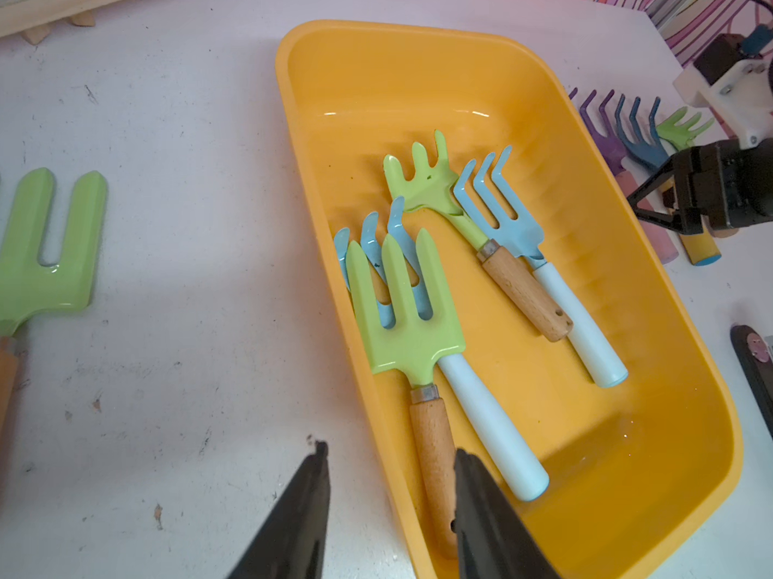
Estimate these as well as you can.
After turning this image a quarter turn counterclockwise, is the green fork seen at column 12, row 264 below or above the pale blue rake seen at column 487, row 427?
below
Which direction, left or right, must x grow across the image so that the green fork seen at column 12, row 264 gets a larger x than the pale blue rake seen at column 487, row 427?
left
Would a stick that only spans the distance from the camera to the green fork seen at column 12, row 264 be long enough to touch the bent green rake seen at column 424, row 185 from the camera?
no
Tearing strips off a print of this image starting at its top, which of the green fork seen at column 12, row 264 or the pale blue rake seen at column 487, row 427 is torn away first?
the green fork
